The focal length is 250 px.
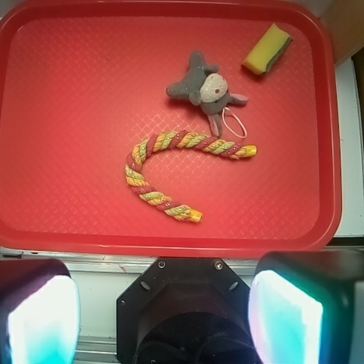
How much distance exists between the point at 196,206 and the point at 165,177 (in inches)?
1.97

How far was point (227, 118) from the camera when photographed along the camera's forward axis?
0.308m

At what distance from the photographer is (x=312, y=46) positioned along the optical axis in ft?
1.075

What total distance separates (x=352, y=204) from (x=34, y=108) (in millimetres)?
413

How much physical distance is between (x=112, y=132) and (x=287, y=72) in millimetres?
233

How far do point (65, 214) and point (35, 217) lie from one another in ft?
0.124

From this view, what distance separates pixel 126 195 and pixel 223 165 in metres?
0.119

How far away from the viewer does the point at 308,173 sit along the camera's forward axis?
312 mm

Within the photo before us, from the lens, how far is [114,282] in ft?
0.945

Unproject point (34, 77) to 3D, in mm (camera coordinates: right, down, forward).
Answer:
(-187, -134, 294)

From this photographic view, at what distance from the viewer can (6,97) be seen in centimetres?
28.8

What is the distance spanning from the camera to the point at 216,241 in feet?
0.952

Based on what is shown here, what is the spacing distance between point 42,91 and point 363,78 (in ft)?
1.341

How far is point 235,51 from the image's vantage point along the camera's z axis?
0.320 metres

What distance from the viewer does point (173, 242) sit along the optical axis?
28.2 centimetres

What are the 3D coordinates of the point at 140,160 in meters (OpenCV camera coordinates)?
(-0.047, -0.025, 0.288)

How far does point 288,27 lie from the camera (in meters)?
0.328

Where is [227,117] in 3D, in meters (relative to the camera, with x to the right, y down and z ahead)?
(0.054, -0.078, 0.308)
